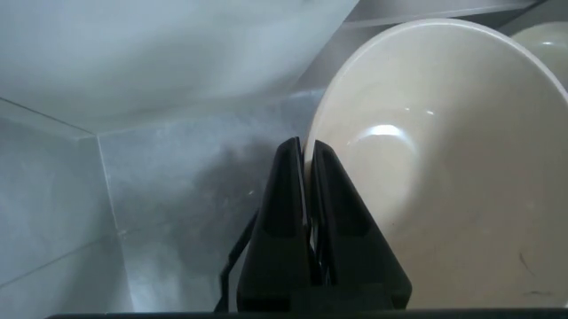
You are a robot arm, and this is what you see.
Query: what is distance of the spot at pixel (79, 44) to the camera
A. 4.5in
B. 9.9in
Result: B
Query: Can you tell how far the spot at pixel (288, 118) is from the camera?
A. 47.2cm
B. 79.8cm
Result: B
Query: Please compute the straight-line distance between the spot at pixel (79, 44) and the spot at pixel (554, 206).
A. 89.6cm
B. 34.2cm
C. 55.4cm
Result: B
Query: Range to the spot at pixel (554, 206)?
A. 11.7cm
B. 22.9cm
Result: A
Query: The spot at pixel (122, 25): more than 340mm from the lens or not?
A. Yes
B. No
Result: B
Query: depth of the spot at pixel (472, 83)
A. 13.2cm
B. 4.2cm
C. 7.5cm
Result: A
